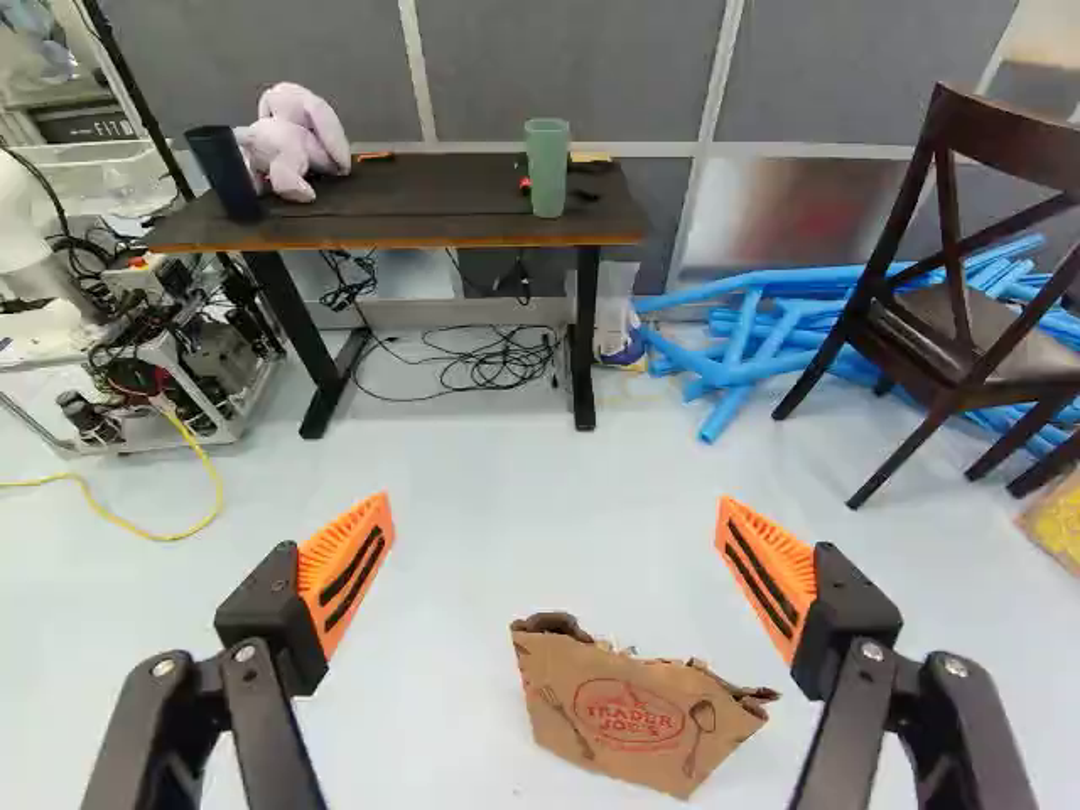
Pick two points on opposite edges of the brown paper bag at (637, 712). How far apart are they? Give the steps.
Physical size ≈ 33.4 cm
Endpoints: (519, 671), (735, 747)
Apparent size = √((735 - 519)² + (747 - 671)²) = 229 px
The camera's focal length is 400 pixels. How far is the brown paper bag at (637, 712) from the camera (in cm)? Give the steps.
Distance from the camera = focal length × physical size / apparent size = 400 × 33.4 / 229 = 58.3 cm
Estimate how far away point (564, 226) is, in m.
0.882
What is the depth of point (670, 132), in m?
1.226
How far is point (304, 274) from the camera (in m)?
1.470
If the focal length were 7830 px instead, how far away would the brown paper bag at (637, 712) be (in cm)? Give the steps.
Distance from the camera = focal length × physical size / apparent size = 7830 × 33.4 / 229 = 1142.0 cm
